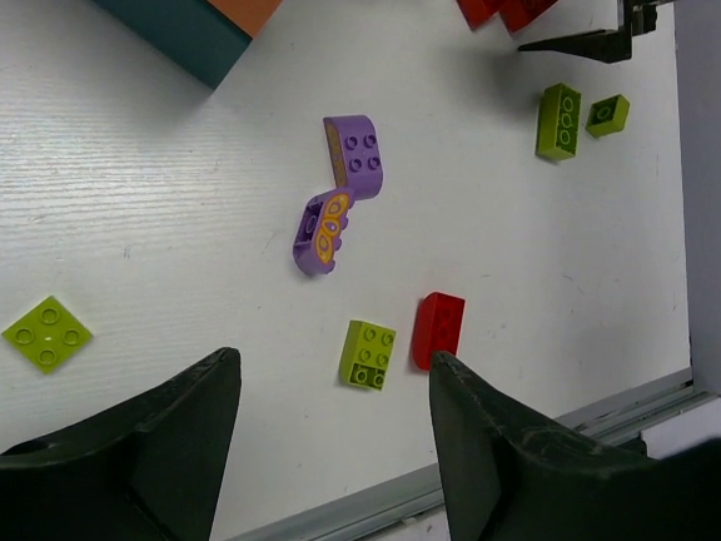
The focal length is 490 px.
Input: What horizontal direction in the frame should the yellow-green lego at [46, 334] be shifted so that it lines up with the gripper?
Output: right
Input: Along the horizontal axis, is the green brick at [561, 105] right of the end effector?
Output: yes
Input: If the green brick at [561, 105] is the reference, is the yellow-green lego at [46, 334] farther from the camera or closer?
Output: closer
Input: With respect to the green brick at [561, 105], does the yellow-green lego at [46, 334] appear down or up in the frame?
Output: down
